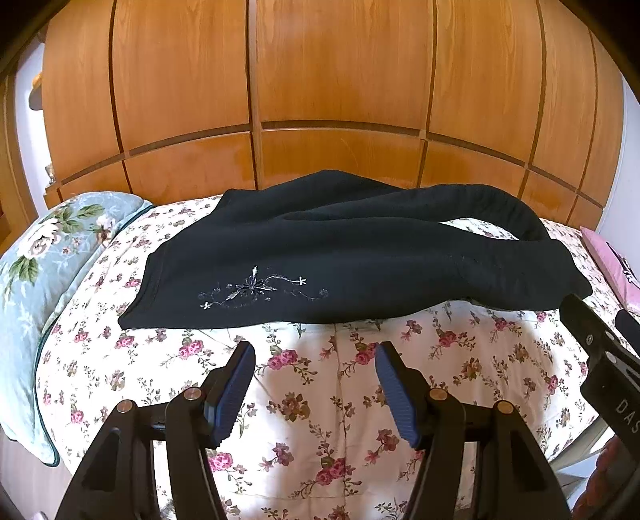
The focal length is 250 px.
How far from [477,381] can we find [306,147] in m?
0.532

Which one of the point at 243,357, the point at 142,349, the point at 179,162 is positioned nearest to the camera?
the point at 243,357

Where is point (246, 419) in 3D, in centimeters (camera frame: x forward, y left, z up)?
(18.8, 6.0, -12.4)

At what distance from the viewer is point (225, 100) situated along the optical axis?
409mm

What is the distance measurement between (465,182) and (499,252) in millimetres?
315

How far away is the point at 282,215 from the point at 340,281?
0.465 ft

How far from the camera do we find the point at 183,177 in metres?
0.522

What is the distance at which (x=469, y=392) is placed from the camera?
0.190m

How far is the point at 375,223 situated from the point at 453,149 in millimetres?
372

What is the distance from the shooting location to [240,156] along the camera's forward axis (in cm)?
50.4

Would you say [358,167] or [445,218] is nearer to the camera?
[445,218]

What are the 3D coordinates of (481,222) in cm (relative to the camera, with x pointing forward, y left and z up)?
(44.6, -36.4, 12.4)

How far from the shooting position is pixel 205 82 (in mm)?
370

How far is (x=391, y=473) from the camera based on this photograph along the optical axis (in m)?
0.150

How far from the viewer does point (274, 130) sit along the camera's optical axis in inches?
18.46

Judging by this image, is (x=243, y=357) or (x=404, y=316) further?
(x=404, y=316)

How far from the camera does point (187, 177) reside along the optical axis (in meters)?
0.524

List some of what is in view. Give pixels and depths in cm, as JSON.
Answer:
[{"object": "floral-quilted bed", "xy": [328, 384], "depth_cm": 21.6}, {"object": "wooden panelled wardrobe", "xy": [340, 100], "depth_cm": 42.3}]
